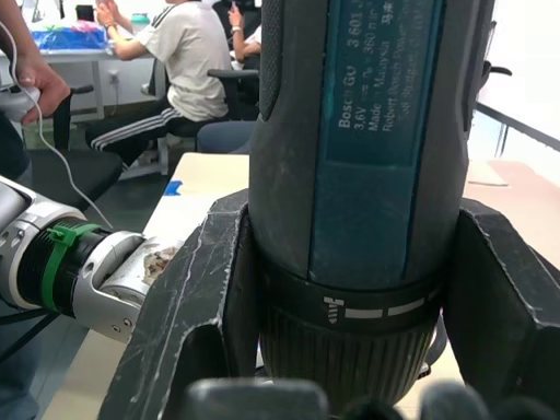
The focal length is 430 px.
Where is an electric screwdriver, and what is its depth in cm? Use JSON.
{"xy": [378, 3], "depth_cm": 5.7}
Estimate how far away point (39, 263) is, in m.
0.259
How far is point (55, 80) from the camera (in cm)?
74.3
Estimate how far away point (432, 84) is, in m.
0.060
